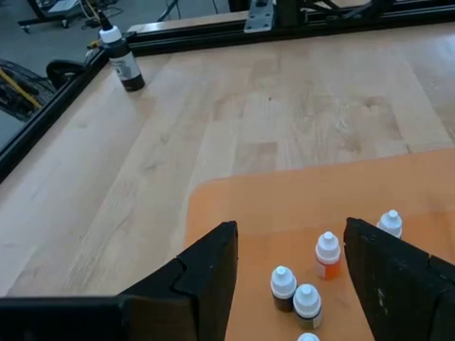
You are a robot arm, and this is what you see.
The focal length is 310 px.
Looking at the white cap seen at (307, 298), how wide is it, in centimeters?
1.7
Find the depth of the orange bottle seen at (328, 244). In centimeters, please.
21.0
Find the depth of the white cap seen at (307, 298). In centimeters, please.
18.9
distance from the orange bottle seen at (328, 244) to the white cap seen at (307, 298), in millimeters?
39
